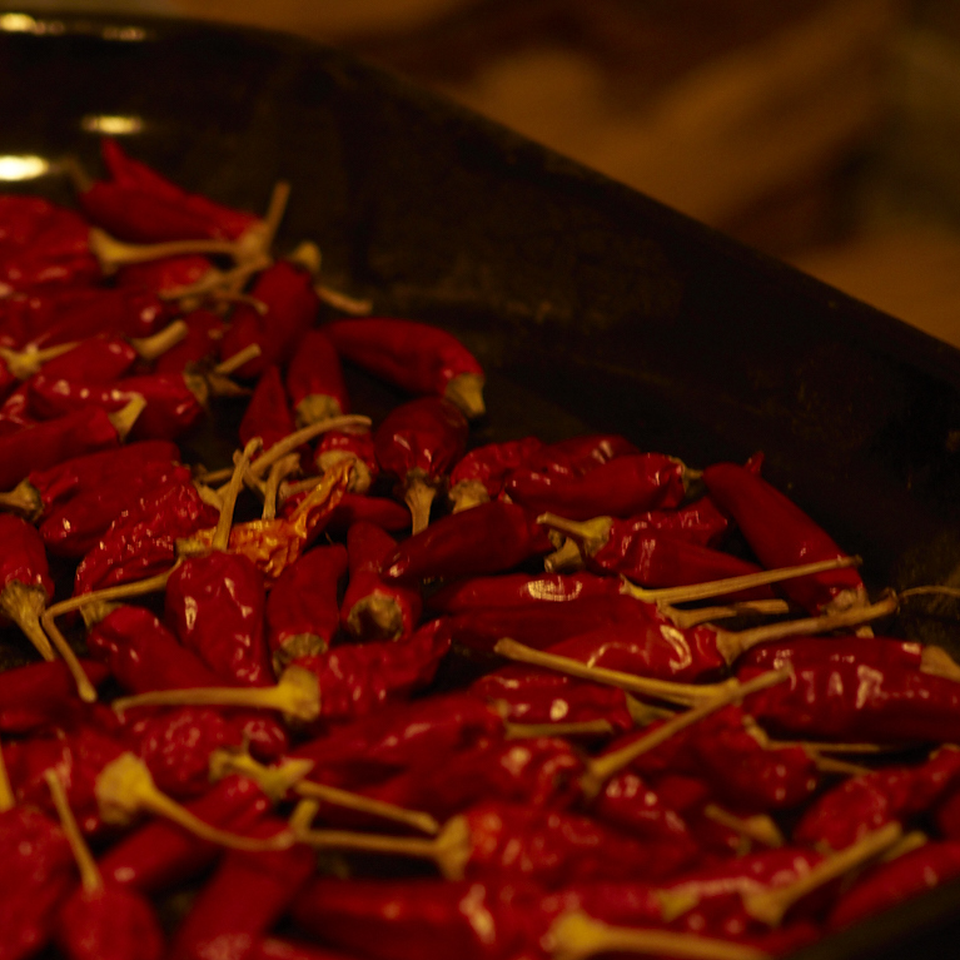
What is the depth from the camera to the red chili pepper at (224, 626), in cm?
62.5
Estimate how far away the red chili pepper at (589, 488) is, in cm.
64.9
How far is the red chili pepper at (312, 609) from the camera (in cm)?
62.7
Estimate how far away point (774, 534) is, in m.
0.637
